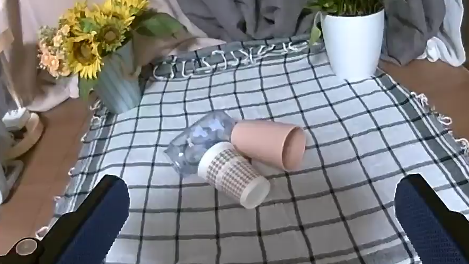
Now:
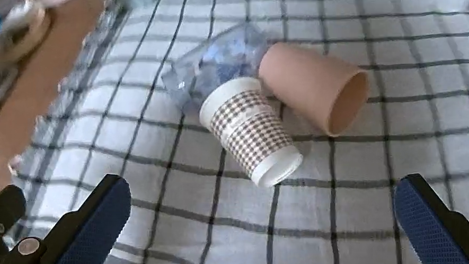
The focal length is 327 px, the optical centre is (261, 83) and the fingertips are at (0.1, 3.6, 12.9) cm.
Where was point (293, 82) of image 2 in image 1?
[254, 141]
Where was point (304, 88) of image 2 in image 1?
[263, 143]
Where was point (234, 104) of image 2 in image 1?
[221, 158]
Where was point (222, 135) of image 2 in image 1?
[216, 178]
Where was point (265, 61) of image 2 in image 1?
[233, 132]
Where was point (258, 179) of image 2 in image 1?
[245, 199]
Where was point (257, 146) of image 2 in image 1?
[240, 179]
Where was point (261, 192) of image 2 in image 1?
[247, 212]
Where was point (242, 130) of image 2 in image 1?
[229, 171]
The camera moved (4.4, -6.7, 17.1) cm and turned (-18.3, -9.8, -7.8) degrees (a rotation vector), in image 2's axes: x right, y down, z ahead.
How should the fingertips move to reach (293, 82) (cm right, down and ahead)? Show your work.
Same point in image 1: (254, 141)
Lens distortion: small
With the camera's turn undone = (254, 141) rotated by (18.3, 9.8, 7.8) degrees = (310, 38)
Shift in y = 38 − 82 = -44 px
Pixels from centre = 38 − 83 = -45 px
Depth = (focal length × move down − pixels from centre × move ahead) ÷ shift = (327 × (-6.7) − (-45) × 17.1) ÷ (-44) = (-2190.9 − (-769.5)) ÷ (-44) = -1421.4 ÷ (-44) = 32.3 cm
Right of the camera = (x − centre x) × depth ÷ focal length = (293 − 261) × 32.3 ÷ 327 = 3.2 cm
Down from the camera = (y − centre y) × depth ÷ focal length = (82 − 83) × 32.3 ÷ 327 = -0.1 cm
Offset = (right, down, depth) − fingertips = (3.2, -0.1, 32.3) − (0.1, 3.6, 12.9) = (3.1, -3.7, 19.4) cm
Between the fingers? no
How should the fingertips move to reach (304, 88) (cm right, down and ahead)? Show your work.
Same point in image 1: (263, 143)
Lens distortion: small
With the camera's turn undone = (263, 143) rotated by (18.3, 9.8, 7.8) degrees = (319, 41)
Shift in y = 41 − 88 = -47 px
Pixels from centre = 41 − 83 = -42 px
Depth = (focal length × move down − pixels from centre × move ahead) ÷ shift = (327 × (-6.7) − (-42) × 17.1) ÷ (-47) = (-2190.9 − (-718.2)) ÷ (-47) = -1472.7 ÷ (-47) = 31.3 cm
Right of the camera = (x − centre x) × depth ÷ focal length = (304 − 261) × 31.3 ÷ 327 = 4.1 cm
Down from the camera = (y − centre y) × depth ÷ focal length = (88 − 83) × 31.3 ÷ 327 = 0.5 cm
Offset = (right, down, depth) − fingertips = (4.1, 0.5, 31.3) − (0.1, 3.6, 12.9) = (4.0, -3.1, 18.4) cm
Between the fingers? no
